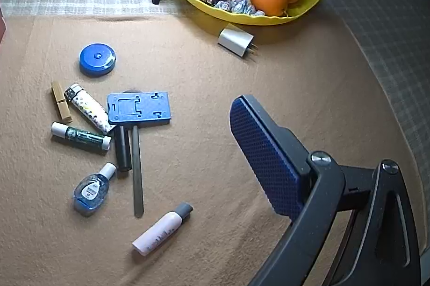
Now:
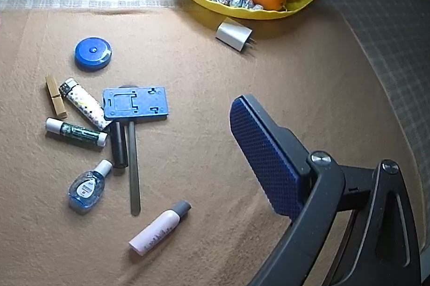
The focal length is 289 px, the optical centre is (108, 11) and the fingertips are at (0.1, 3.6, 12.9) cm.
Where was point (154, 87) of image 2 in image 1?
[157, 93]
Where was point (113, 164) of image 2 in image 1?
[117, 167]
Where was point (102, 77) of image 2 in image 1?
[106, 83]
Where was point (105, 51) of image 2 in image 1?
[109, 57]
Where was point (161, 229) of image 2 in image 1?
[163, 231]
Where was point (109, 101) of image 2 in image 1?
[113, 106]
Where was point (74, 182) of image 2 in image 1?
[79, 184]
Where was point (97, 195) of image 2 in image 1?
[102, 197]
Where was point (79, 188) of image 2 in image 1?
[84, 191]
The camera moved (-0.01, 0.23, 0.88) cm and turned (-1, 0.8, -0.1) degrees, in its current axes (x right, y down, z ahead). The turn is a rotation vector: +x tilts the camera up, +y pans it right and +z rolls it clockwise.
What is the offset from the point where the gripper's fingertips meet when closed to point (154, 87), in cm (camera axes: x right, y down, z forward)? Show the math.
In image 1: (157, 93)
Lens distortion: small
Without the rotation = (157, 93) rotated by (1, -0.8, 0.1) degrees = (152, 87)
Shift in x = 152 − 154 = -2 px, too small to triangulate
Depth by eye ≈ 34.0 cm
Right of the camera ≈ 5.6 cm
Down from the camera ≈ 9.3 cm
From the fingertips = (right, down, depth) − fingertips = (5.6, 9.3, 34.0) − (0.1, 3.6, 12.9) = (5.5, 5.7, 21.1) cm
If I closed now, would that point be between the fingertips? no
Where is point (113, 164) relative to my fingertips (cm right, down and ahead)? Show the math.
In image 1: (117, 167)
Lens distortion: too large to triangulate
Depth by eye ≈ 27.6 cm
Right of the camera ≈ 0.6 cm
Down from the camera ≈ 16.2 cm
From the fingertips = (right, down, depth) − fingertips = (0.6, 16.2, 27.6) − (0.1, 3.6, 12.9) = (0.5, 12.6, 14.7) cm
If I closed now, would that point be between the fingertips? no
